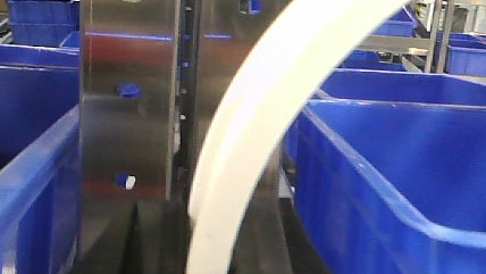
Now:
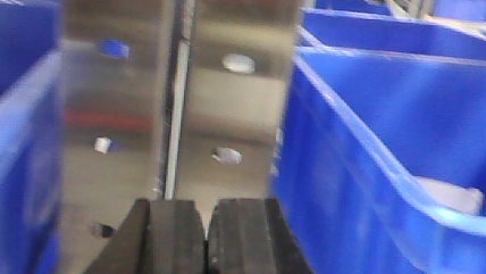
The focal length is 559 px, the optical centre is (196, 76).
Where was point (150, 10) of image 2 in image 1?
[160, 60]
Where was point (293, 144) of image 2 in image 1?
[306, 190]
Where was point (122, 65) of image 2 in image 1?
[135, 108]
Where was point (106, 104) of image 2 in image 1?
[122, 144]
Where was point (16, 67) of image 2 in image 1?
[39, 132]
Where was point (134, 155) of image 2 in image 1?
[148, 187]
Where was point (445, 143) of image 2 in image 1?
[461, 189]
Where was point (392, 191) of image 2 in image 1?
[391, 216]
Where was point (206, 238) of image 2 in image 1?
on the gripper
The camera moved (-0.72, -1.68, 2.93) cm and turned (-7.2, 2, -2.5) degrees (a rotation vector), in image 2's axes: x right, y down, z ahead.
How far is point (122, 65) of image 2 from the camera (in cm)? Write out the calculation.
Same point in image 1: (135, 108)
Lens distortion: small
Without the rotation = (135, 108) rotated by (7.2, -2, 2.5) degrees = (115, 35)
Parallax in y = 35 - 65 = -30 px
Pixels from centre = 35 - 76 = -41 px
Depth = (focal length · move down - pixels from centre · move ahead) / parallax = (559 · (-1.68) - (-41) · 2.93) / (-30) = (-939.12 - (-120.13)) / (-30) = -818.99 / (-30) = 27.3 cm
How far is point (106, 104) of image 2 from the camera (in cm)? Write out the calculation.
Same point in image 1: (122, 144)
Lens distortion: small
Without the rotation = (122, 144) rotated by (7.2, -2, 2.5) degrees = (101, 70)
Parallax in y = 70 - 104 = -34 px
Pixels from centre = 70 - 76 = -6 px
Depth = (focal length · move down - pixels from centre · move ahead) / parallax = (559 · (-1.68) - (-6) · 2.93) / (-34) = (-939.12 - (-17.58)) / (-34) = -921.54 / (-34) = 27.1 cm
